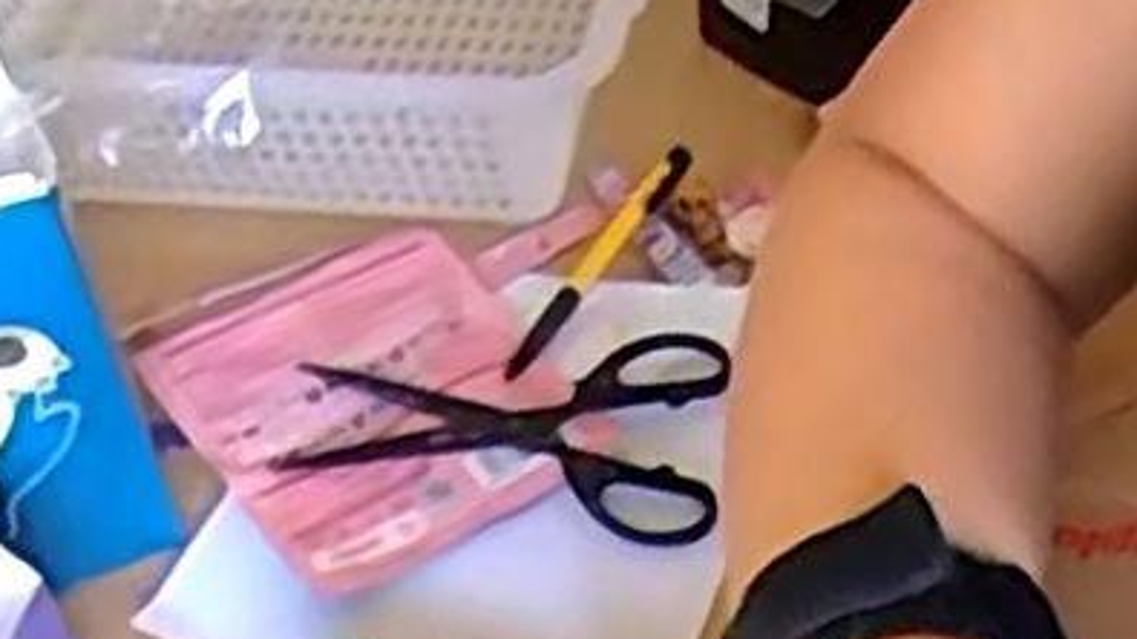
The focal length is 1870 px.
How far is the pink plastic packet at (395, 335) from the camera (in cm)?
72.0
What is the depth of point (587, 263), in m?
0.760
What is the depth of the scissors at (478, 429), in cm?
70.9
